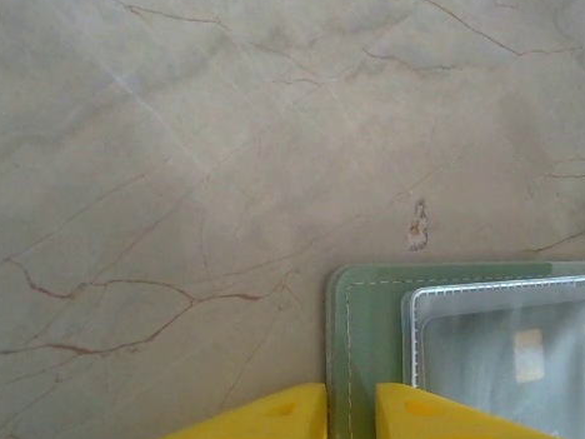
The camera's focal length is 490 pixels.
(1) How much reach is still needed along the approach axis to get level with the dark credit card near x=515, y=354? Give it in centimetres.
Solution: 1.6cm.
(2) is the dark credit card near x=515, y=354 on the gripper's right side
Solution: Yes.
